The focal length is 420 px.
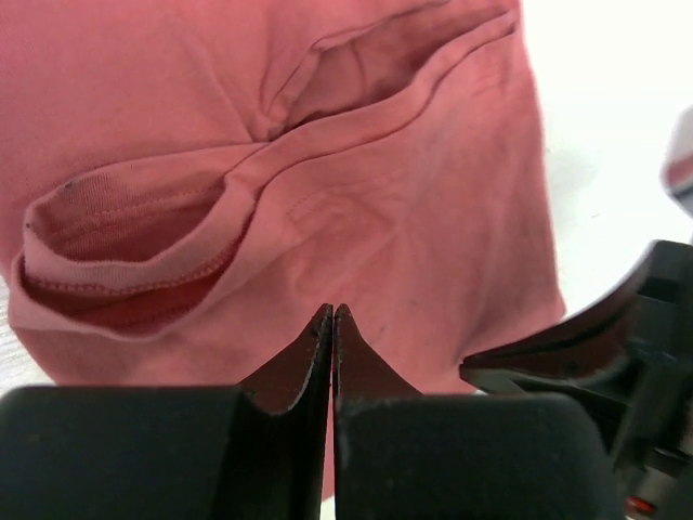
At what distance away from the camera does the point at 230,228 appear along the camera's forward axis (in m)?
0.14

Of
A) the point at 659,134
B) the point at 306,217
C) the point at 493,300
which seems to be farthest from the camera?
the point at 659,134

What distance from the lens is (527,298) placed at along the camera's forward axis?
0.24 meters

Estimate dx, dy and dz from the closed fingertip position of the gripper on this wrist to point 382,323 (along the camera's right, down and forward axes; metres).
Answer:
(0.022, 0.004, 0.050)

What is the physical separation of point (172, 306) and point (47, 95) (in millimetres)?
72

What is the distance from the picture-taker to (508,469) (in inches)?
1.19

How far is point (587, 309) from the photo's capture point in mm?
172

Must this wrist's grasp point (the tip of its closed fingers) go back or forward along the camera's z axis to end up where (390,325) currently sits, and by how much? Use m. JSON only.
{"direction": "forward", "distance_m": 0.052}

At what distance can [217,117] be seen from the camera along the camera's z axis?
140 millimetres

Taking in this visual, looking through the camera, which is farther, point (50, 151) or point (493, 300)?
point (493, 300)

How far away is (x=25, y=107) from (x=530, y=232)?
22.3cm

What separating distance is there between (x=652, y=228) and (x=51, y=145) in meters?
0.40

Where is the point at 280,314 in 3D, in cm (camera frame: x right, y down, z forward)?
(-2.9, 2.0, 16.9)

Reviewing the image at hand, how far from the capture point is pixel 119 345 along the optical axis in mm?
143

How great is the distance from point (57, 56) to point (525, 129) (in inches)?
7.76

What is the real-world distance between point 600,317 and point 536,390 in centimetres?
4.5

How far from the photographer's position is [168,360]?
154 millimetres

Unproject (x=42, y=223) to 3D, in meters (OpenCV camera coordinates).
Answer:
(-0.090, -0.011, 0.120)

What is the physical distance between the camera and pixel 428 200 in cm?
19.8

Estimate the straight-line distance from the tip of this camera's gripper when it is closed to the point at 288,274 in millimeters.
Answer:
32

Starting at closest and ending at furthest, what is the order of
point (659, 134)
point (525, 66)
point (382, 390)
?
point (382, 390) < point (525, 66) < point (659, 134)

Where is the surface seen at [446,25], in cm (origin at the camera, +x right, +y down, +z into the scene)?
(4.0, -10.3, 18.1)

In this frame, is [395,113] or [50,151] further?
[395,113]

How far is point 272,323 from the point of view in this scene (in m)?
0.17

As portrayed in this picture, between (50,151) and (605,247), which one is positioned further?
(605,247)

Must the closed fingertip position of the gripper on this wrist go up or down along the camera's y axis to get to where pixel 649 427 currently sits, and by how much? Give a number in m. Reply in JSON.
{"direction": "down", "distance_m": 0.029}
